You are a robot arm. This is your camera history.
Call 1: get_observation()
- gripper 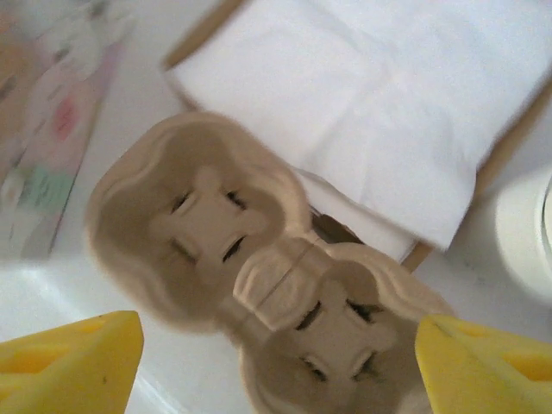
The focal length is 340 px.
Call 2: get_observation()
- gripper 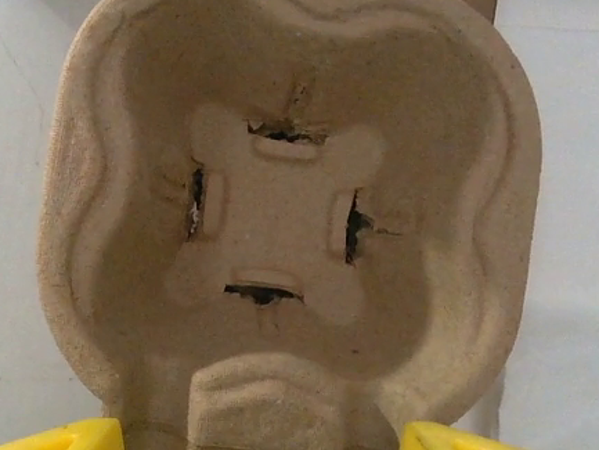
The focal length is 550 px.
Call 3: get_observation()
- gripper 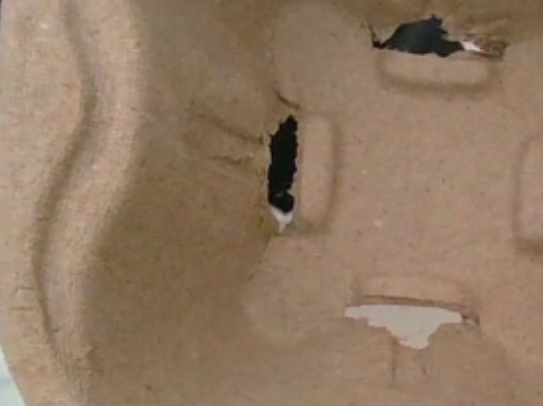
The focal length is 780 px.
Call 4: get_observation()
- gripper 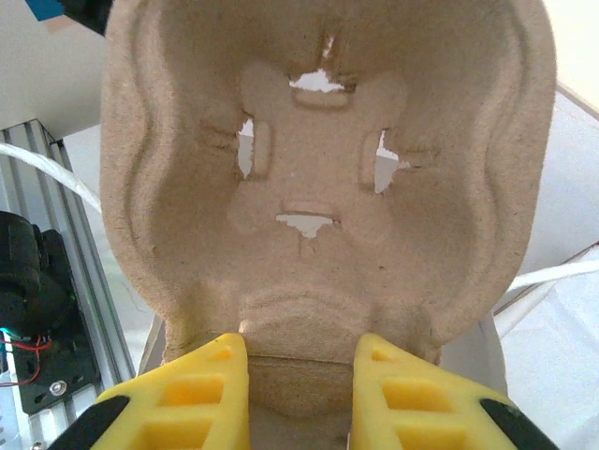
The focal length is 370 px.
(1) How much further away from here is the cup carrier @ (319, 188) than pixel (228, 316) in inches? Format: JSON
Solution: {"result_in": 1.2}
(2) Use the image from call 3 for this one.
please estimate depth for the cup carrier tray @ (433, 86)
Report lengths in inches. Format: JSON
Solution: {"result_in": 4.8}
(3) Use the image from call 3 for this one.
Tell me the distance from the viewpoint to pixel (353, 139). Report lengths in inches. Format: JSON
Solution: {"result_in": 4.9}
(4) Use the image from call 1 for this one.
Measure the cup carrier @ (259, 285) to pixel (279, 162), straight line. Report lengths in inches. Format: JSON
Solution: {"result_in": 2.6}
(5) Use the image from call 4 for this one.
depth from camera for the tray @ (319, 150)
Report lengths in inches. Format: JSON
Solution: {"result_in": 4.8}
